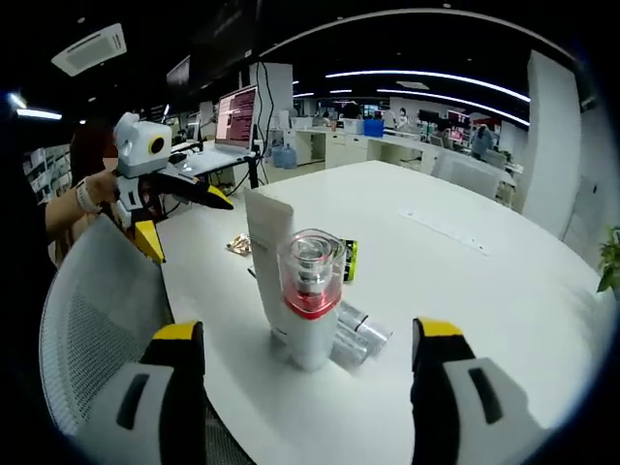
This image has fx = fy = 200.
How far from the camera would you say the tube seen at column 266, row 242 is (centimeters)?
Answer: 15.7 cm
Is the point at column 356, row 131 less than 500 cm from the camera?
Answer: yes
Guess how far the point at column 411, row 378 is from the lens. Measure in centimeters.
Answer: 17.1 cm
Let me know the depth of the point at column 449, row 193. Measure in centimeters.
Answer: 69.7 cm
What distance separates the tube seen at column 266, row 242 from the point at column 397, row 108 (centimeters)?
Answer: 600.1 cm
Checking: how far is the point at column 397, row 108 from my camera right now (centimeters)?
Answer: 444.5 cm
